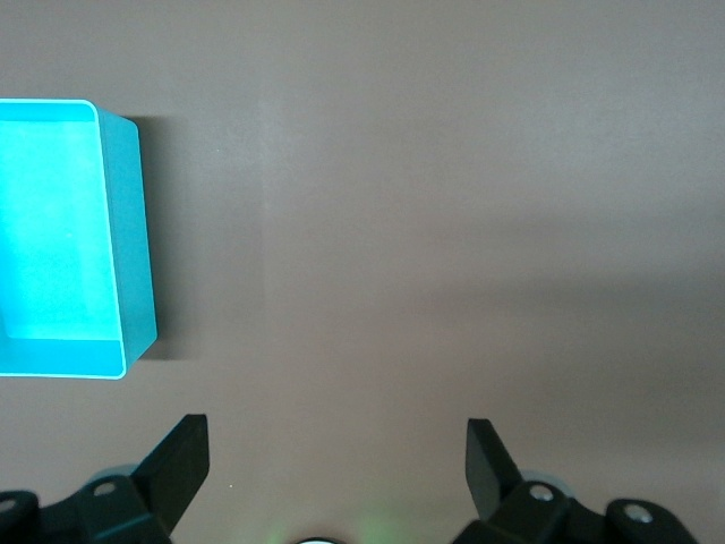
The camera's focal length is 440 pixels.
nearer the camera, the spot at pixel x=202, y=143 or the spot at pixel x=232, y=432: the spot at pixel x=202, y=143
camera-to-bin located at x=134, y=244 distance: 55.3 centimeters
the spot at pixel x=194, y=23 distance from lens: 53.7 centimeters
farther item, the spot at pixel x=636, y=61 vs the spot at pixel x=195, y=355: the spot at pixel x=195, y=355
